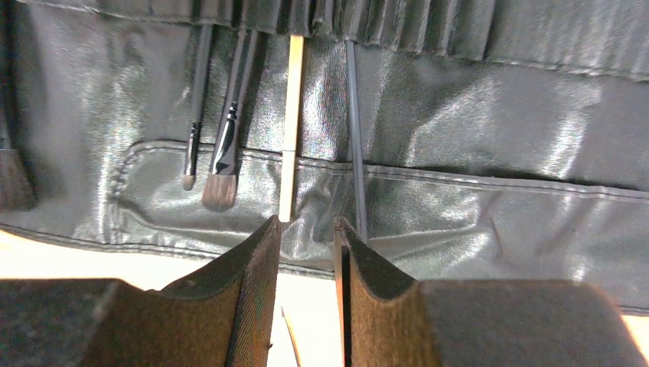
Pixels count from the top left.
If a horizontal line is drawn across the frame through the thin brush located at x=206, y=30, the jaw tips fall below it.
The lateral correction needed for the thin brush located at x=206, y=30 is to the left.
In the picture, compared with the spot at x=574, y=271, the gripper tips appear higher.
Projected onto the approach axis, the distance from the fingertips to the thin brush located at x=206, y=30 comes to 8.3cm.
